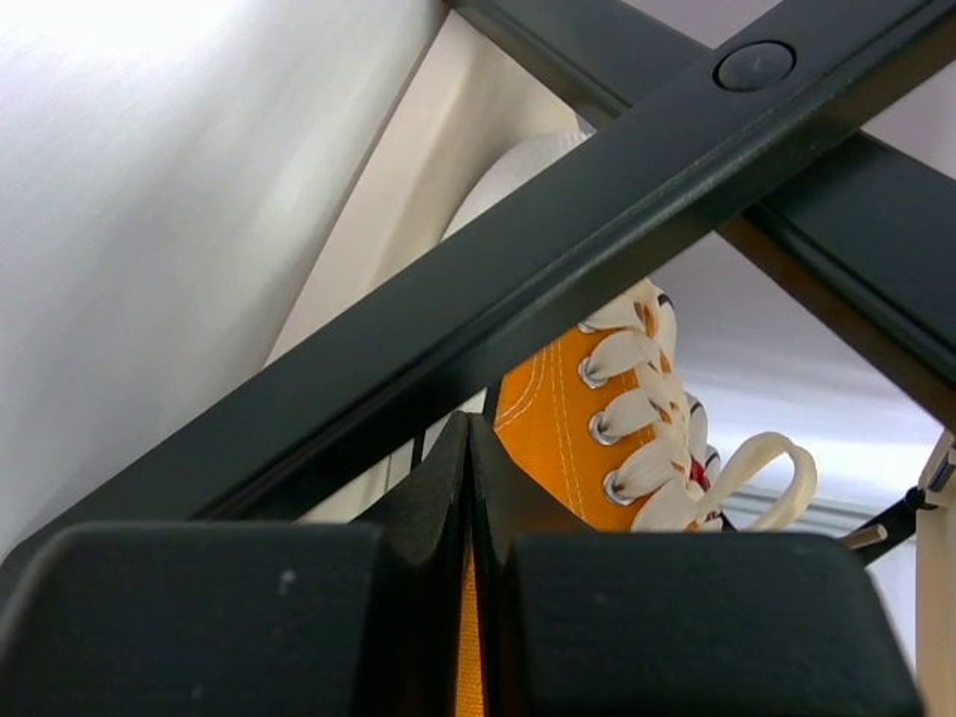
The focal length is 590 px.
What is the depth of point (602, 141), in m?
0.099
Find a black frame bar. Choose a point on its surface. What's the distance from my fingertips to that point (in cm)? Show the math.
Where the fingertips would meet: at (466, 433), depth ≈ 14.9 cm
Black frame bar: at (598, 241), depth ≈ 9.0 cm
Forward = object depth - fingertip depth = 9.0 - 14.9 = -5.9 cm
Right of the fingertips ≈ 2.1 cm
Down from the fingertips ≈ -3.7 cm
Total distance = √(forward² + right² + down²) = √((-5.9)² + 2.1² + (-3.7)²) = 7.3 cm
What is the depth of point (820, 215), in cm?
9.0
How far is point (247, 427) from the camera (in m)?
0.096
